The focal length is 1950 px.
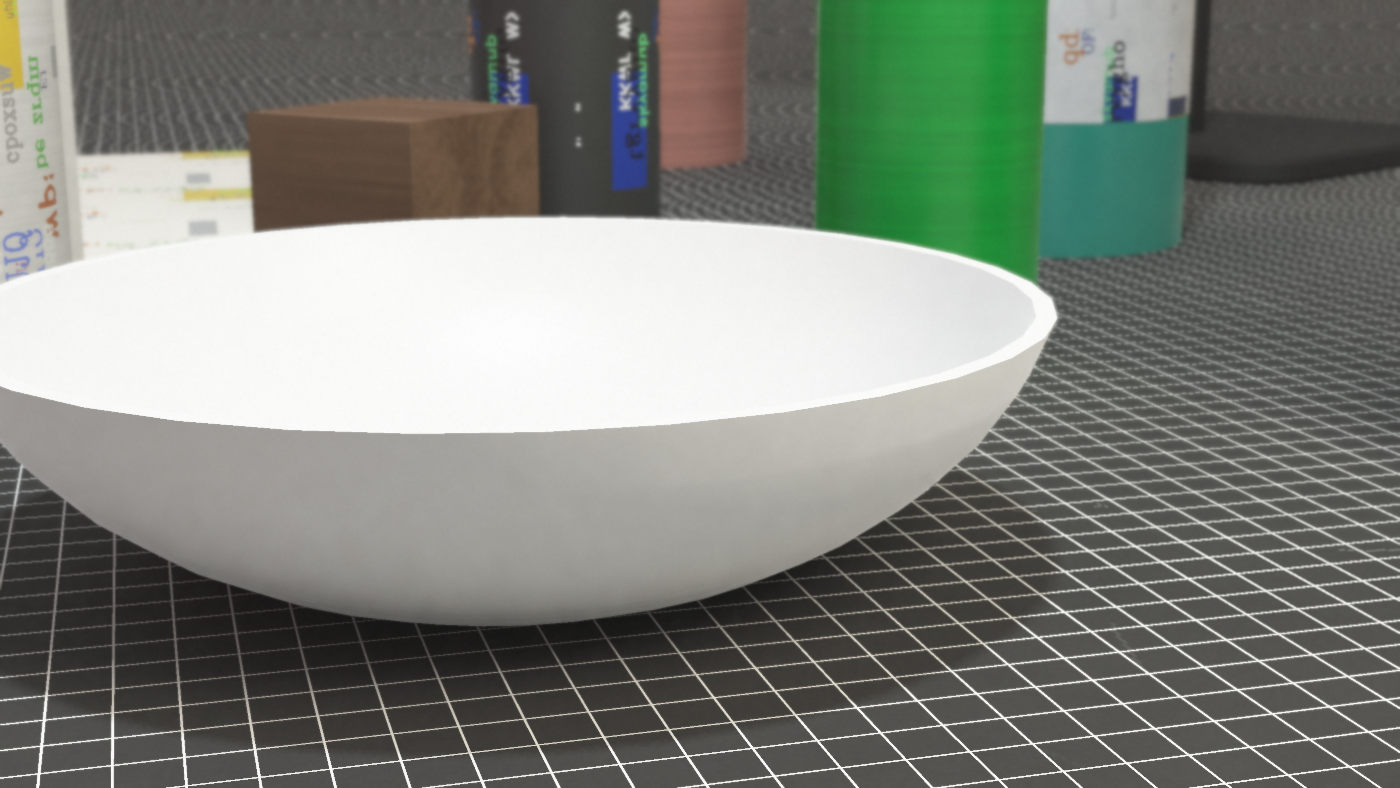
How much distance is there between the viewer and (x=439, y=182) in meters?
0.471

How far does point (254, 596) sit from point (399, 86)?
94.3 centimetres

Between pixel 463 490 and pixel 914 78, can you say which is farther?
pixel 914 78

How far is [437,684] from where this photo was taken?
256mm

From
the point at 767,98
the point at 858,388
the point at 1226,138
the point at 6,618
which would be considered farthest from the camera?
the point at 767,98

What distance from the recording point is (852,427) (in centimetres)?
24.0

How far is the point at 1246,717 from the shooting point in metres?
0.245

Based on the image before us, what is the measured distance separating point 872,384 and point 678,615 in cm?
7.4

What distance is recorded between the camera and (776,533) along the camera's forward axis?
25.0cm

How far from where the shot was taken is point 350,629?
27.6 centimetres

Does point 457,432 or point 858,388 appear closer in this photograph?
point 457,432

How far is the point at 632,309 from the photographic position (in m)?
0.376

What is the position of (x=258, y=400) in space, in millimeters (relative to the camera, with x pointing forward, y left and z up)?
(347, 78, -1)

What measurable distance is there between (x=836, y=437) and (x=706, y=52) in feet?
1.868

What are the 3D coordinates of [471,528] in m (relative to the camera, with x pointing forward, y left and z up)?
(0.232, 0.027, -0.016)

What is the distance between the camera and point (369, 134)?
46.5 cm

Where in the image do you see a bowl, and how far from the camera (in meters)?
(507, 363), 0.371 meters

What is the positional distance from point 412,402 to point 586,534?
5.22 inches
